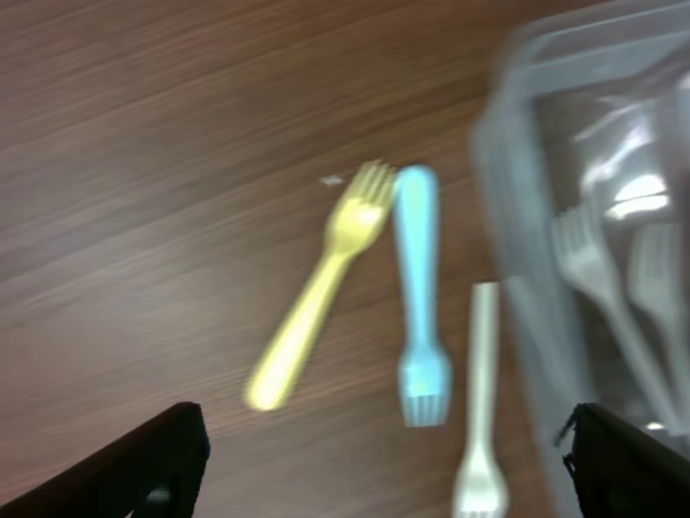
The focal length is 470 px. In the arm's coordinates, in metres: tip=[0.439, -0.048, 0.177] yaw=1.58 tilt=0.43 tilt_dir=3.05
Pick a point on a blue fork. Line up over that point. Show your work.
Blue fork: at (424, 373)
Spot straight below the gripper: (375, 306)
Offset right in the image ≈ 0.031 m
Offset up in the image ≈ -0.040 m
Image right, in the arm's axes = (cos(yaw), sin(yaw)) = (cos(1.58), sin(1.58)) = (-0.009, 1.000)
Image up, in the arm's axes = (-sin(yaw), cos(yaw)) = (-1.000, -0.009)
Move = offset right × image right + offset up × image up = 0.031 × (-0.009, 1.000) + (-0.040) × (-1.000, -0.009) = (0.040, 0.031) m
New position = tip + move = (0.439, -0.048) + (0.040, 0.031) = (0.479, -0.017) m
Distance to move = √(0.040² + 0.031²) = 0.051 m
Lined up before the move (within 0.02 m)? 0.051 ≥ 0.02, so no
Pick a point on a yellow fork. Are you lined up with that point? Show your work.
Yellow fork: at (364, 206)
Spot straight below the gripper: (375, 306)
Offset right in the image ≈ -0.006 m
Offset up in the image ≈ 0.060 m
Image right, in the arm's axes = (cos(yaw), sin(yaw)) = (cos(1.58), sin(1.58)) = (-0.009, 1.000)
Image up, in the arm's axes = (-sin(yaw), cos(yaw)) = (-1.000, -0.009)
Move = offset right × image right + offset up × image up = -0.006 × (-0.009, 1.000) + 0.060 × (-1.000, -0.009) = (-0.060, -0.007) m
New position = tip + move = (0.439, -0.048) + (-0.060, -0.007) = (0.379, -0.055) m
Distance to move = √((-0.060)² + (-0.007)²) = 0.060 m
Lined up (within 0.02 m)? 0.060 ≥ 0.02, so no
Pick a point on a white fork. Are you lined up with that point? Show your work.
White fork: at (584, 258)
Spot straight below the gripper: (375, 306)
Offset right in the image ≈ 0.130 m
Offset up in the image ≈ 0.031 m
Image right, in the arm's axes = (cos(yaw), sin(yaw)) = (cos(1.58), sin(1.58)) = (-0.009, 1.000)
Image up, in the arm's axes = (-sin(yaw), cos(yaw)) = (-1.000, -0.009)
Move = offset right × image right + offset up × image up = 0.130 × (-0.009, 1.000) + 0.031 × (-1.000, -0.009) = (-0.032, 0.130) m
New position = tip + move = (0.439, -0.048) + (-0.032, 0.130) = (0.407, 0.082) m
Distance to move = √((-0.032)² + 0.130²) = 0.134 m
Lined up (within 0.02 m)? 0.134 ≥ 0.02, so no
